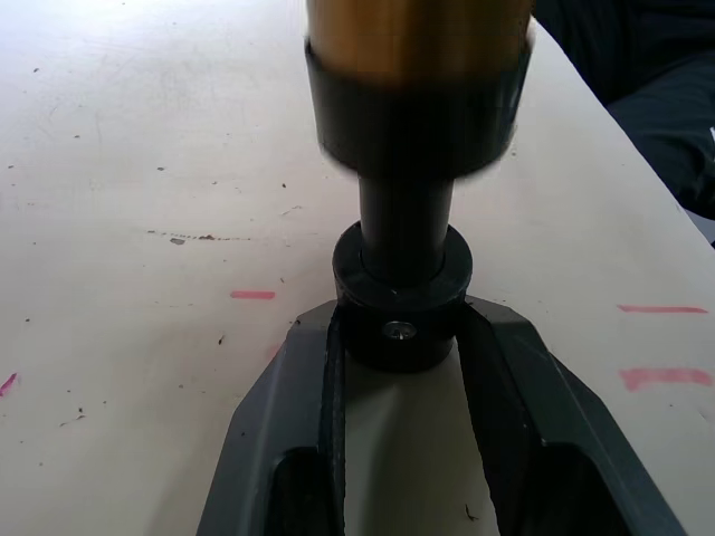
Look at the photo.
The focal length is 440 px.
pixel (436, 430) depth from viewpoint (millimeters) = 92
camera depth of pixel (228, 254) (millimeters) = 122
pixel (582, 104) vs pixel (393, 268) nearer camera = pixel (393, 268)
measured depth of pixel (687, 410) (millimeters) = 98
straight-line distance pixel (393, 268) to pixel (582, 104) (millimeters) = 171
